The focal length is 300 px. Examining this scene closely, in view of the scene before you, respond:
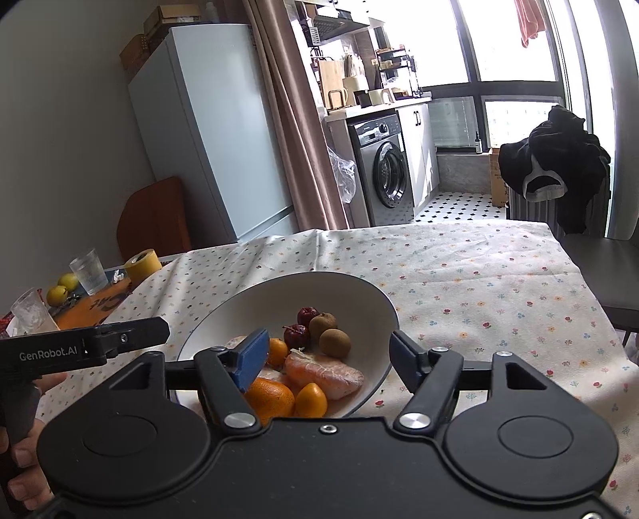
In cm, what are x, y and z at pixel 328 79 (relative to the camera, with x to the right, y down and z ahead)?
(0.6, -103.1, 144.6)

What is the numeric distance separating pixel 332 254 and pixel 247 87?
0.930 m

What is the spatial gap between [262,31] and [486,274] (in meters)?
1.252

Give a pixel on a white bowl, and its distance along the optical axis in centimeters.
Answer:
(280, 300), 32.2 centimeters

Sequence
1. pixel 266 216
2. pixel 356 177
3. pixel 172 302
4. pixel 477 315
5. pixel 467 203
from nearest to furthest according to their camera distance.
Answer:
pixel 477 315, pixel 172 302, pixel 266 216, pixel 356 177, pixel 467 203

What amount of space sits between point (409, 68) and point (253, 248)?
247.6 cm

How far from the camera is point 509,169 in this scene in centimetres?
90.2

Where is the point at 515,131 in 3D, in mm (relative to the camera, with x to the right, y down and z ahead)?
(1631, -1149, 2026)

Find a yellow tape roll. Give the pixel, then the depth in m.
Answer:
[143,260], 0.523 m

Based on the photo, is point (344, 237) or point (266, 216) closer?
point (344, 237)

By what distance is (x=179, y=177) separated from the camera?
42.29 inches

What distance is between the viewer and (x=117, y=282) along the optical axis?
591 millimetres

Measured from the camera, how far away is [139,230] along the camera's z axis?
3.580 ft

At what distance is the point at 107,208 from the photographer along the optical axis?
1.075 m

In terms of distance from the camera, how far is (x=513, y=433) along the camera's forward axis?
0.148 ft

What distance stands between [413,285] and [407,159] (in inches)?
74.76

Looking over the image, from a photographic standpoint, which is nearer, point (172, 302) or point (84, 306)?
point (172, 302)

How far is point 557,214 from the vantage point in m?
0.836

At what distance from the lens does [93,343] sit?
111mm
